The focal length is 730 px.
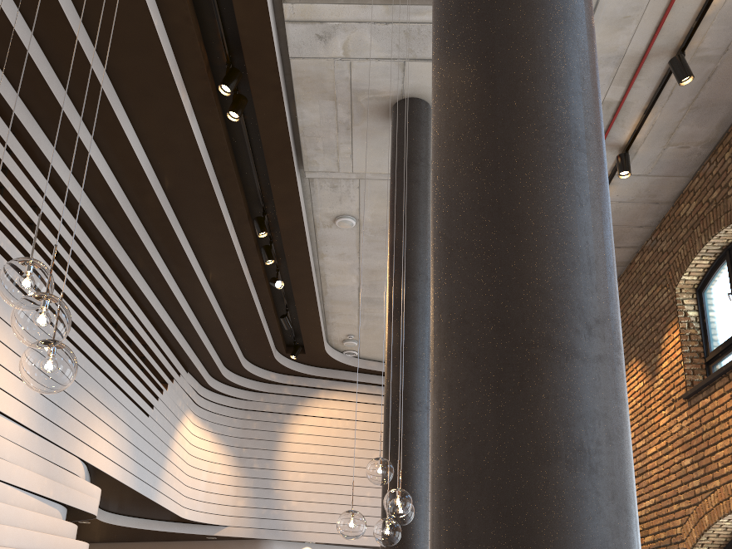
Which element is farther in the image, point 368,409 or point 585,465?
point 368,409

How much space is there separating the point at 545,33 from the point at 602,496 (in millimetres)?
958

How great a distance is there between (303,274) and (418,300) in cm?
437

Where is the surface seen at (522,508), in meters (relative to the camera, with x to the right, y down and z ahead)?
(0.26, 0.38, 1.18)

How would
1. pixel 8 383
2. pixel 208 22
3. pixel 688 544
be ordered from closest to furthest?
1. pixel 8 383
2. pixel 208 22
3. pixel 688 544

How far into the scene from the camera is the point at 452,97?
1635 mm

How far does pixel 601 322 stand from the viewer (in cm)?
135

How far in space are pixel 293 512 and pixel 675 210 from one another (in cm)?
811

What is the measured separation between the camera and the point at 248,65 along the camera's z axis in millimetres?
6697

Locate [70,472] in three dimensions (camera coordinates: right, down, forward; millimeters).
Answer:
(-3086, 2049, 7354)

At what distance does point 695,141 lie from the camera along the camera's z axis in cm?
781

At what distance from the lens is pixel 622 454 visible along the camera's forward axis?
4.16 feet

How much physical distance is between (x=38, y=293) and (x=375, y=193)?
6.87 m

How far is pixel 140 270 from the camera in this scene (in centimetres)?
917

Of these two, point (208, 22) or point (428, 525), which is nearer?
point (428, 525)

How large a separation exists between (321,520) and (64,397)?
275 inches

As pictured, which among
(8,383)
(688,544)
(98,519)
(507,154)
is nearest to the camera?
(507,154)

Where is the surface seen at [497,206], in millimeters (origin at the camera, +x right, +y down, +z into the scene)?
(251, -128, 1443)

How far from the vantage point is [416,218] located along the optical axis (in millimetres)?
6545

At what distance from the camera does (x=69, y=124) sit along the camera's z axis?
260 inches

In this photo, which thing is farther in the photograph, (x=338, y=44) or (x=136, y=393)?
(x=136, y=393)

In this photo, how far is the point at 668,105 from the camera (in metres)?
7.33

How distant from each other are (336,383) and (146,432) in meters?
4.84
